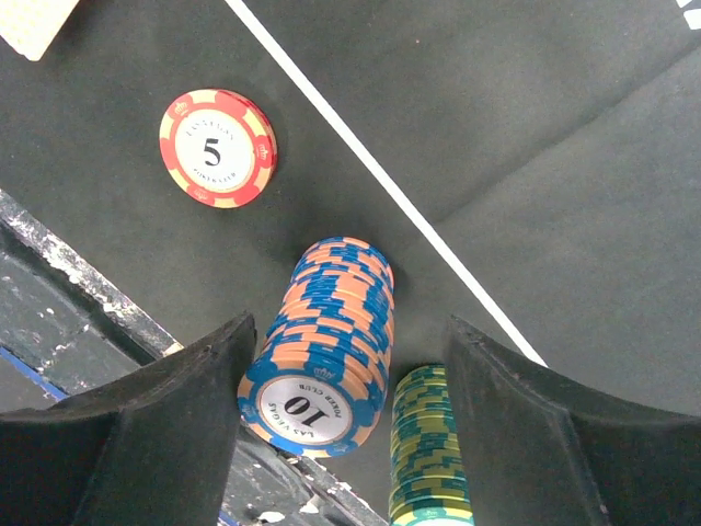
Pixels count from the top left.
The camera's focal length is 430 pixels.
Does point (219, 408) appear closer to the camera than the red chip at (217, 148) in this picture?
Yes.
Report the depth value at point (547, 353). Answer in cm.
About 17.9 centimeters.
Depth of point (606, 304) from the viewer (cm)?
About 16.4 centimeters.
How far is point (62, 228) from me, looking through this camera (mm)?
About 187 millimeters.
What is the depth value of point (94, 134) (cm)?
About 16.3 centimeters.
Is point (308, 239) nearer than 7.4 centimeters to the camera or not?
No.
